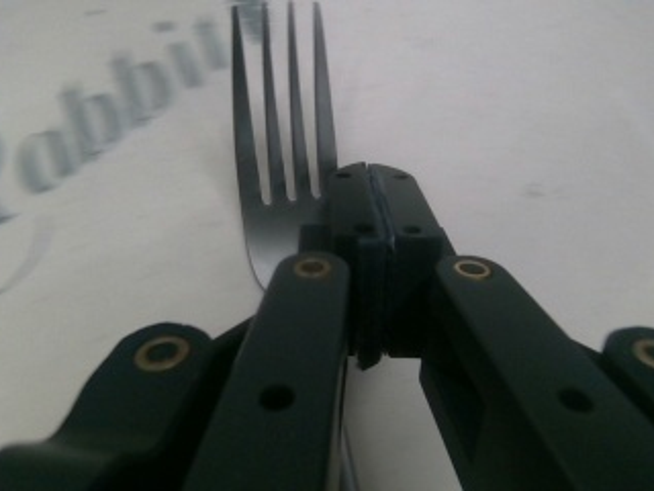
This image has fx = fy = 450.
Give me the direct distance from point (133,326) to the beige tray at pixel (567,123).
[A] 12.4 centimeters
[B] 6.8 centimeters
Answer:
A
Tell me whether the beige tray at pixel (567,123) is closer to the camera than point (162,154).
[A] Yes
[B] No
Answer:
B
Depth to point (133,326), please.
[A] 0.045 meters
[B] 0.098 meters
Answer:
B
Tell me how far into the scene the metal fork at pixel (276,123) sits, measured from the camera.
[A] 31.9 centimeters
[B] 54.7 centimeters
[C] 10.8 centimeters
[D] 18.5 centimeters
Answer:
C
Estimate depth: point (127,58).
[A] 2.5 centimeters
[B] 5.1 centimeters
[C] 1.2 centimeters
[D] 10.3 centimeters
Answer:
D
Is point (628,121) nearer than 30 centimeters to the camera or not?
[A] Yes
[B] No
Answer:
A
